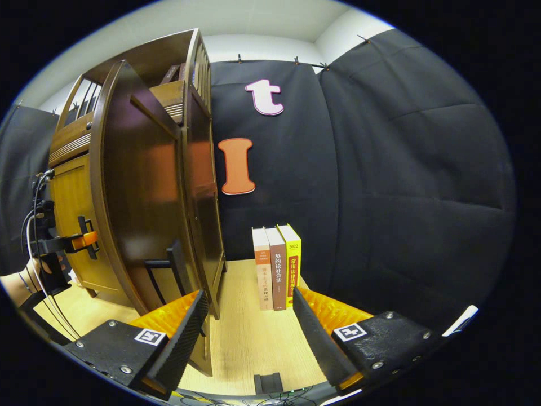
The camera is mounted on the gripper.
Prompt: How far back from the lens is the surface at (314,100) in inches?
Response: 36.1

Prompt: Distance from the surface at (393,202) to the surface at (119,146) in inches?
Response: 34.1

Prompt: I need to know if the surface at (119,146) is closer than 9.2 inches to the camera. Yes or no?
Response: yes

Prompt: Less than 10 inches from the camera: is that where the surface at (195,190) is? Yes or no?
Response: no

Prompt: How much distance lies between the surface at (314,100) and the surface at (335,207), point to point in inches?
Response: 29.1

